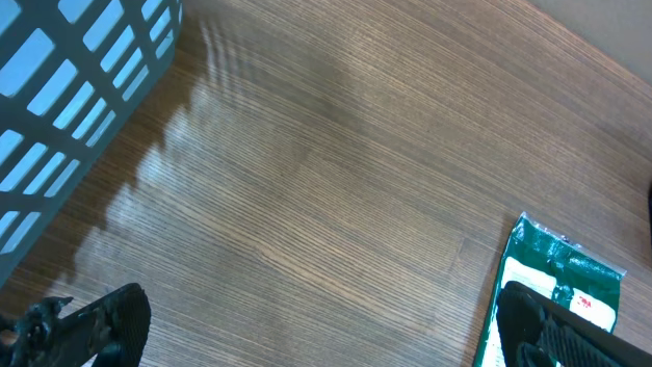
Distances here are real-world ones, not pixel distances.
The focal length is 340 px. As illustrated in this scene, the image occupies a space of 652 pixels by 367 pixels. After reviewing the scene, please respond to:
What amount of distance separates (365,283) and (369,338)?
4.4 cm

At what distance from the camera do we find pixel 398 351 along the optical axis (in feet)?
0.921

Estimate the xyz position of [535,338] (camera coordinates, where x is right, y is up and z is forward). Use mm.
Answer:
(46, -34, 73)

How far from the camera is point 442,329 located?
0.961 feet

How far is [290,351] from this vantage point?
261 mm

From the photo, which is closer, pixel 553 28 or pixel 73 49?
pixel 73 49

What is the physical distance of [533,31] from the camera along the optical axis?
1.232 ft

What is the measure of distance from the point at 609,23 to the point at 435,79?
0.750ft

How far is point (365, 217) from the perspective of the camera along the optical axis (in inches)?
11.53

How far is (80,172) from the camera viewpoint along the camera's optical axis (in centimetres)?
22.6

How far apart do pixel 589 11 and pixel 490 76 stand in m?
0.149

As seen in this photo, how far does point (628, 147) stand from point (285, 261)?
0.406 meters

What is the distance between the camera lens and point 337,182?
292 millimetres

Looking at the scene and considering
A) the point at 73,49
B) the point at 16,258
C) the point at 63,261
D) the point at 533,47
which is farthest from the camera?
the point at 533,47

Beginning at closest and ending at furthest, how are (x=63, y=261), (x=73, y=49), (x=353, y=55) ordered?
(x=73, y=49)
(x=63, y=261)
(x=353, y=55)

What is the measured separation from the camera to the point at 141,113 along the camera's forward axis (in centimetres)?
26.3

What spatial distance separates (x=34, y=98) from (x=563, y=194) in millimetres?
426

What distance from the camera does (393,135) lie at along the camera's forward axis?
0.312 metres

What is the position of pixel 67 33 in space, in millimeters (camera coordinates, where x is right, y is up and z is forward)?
(-106, 61, 136)

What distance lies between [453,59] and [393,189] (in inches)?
6.08

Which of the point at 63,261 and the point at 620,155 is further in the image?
the point at 620,155

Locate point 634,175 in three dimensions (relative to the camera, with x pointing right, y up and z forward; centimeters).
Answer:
(34.7, 0.9, 37.6)
